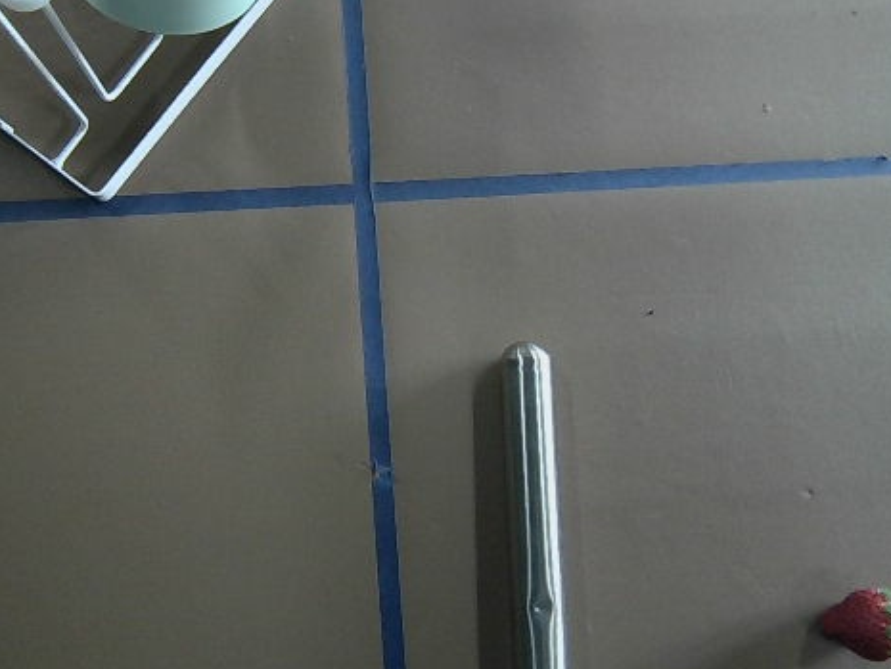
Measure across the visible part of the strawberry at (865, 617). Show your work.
Physical size ≈ 3.0 cm
Edges: (865, 589), (865, 658)
Apparent size = 658 - 589 = 69 px
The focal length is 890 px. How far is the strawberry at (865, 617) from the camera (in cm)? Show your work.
Depth = focal length · physical size / apparent size = 890 · 3.0 / 69 = 38.7 cm
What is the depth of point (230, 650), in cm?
40.3
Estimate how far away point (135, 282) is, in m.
0.417
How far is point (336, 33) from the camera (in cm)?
43.7
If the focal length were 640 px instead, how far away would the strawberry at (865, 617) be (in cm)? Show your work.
Depth = focal length · physical size / apparent size = 640 · 3.0 / 69 = 27.8 cm
